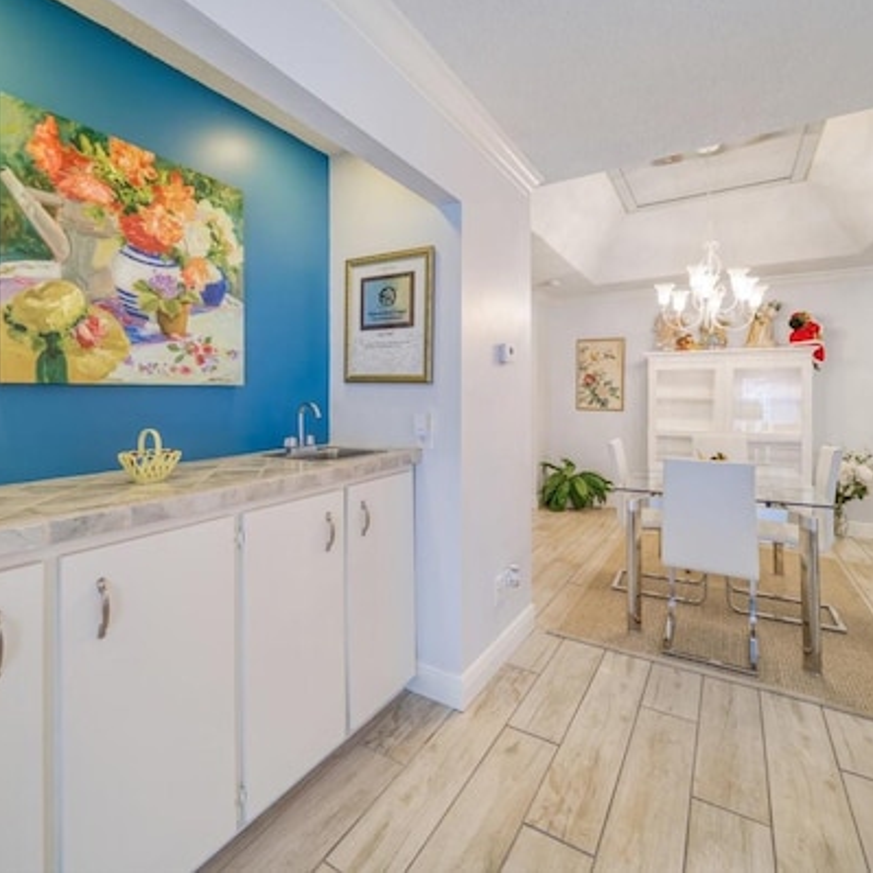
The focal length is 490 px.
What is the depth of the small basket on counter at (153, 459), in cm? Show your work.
Endpoints: (161, 433), (123, 472)
Real span ≈ 16.1 cm
Span in pixels = √((161 − 123)² + (472 − 433)²) = 54 px
Distance = focal length × real span / span in pixels = 490 × 16.1 / 54 = 146.1 cm
